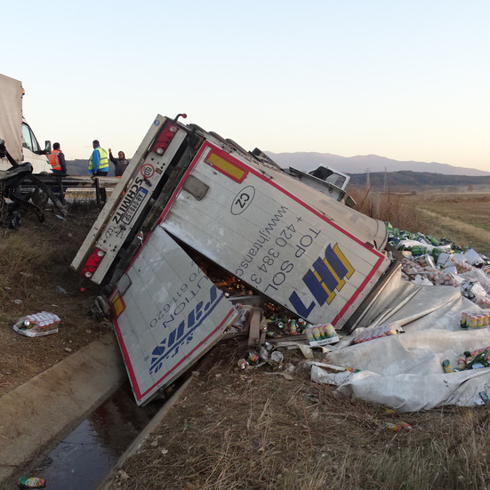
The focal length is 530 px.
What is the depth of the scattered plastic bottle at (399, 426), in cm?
370.3
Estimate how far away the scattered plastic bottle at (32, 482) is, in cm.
389.3
